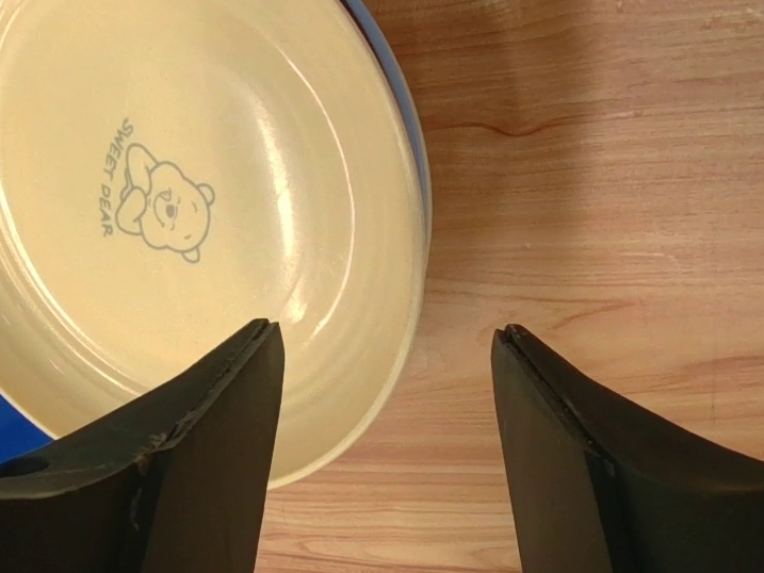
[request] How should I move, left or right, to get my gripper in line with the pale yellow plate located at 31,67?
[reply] left
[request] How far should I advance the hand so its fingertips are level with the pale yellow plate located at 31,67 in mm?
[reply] 114
